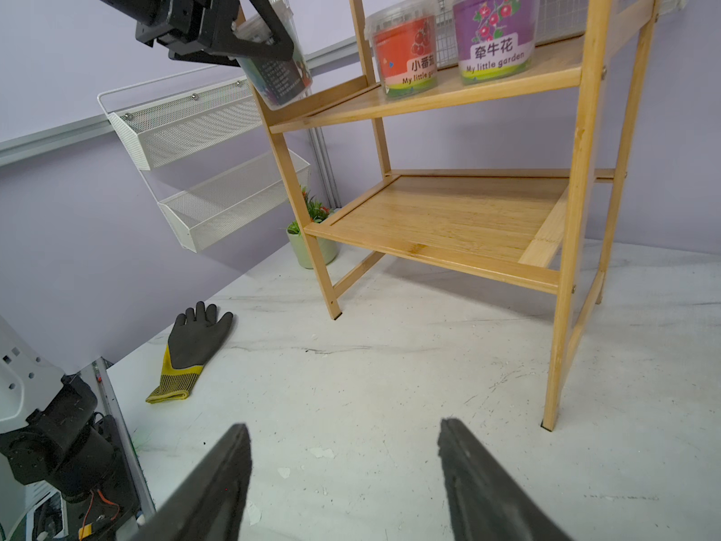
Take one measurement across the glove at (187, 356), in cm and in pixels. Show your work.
Real size ≈ 21.6 cm
Opposite edges: (167, 400), (212, 304)
Size in pixels = √((212 - 167)² + (400 - 304)²) = 106 px
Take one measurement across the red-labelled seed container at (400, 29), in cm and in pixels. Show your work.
Real size ≈ 5.7 cm
Opposite edges: (372, 48), (435, 48)
Size in pixels = 435 - 372 = 63 px
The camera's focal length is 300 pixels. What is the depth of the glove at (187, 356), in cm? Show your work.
Distance from the camera = focal length · real size / size in pixels = 300 · 21.6 / 106 = 61.1 cm
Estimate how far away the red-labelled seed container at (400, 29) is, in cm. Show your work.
Distance from the camera = focal length · real size / size in pixels = 300 · 5.7 / 63 = 27.1 cm
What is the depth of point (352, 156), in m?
0.892
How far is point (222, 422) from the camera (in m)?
0.440
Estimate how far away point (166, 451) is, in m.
0.426
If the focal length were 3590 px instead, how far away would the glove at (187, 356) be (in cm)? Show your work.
Distance from the camera = focal length · real size / size in pixels = 3590 · 21.6 / 106 = 731.5 cm
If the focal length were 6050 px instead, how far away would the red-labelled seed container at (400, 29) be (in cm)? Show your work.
Distance from the camera = focal length · real size / size in pixels = 6050 · 5.7 / 63 = 547.4 cm
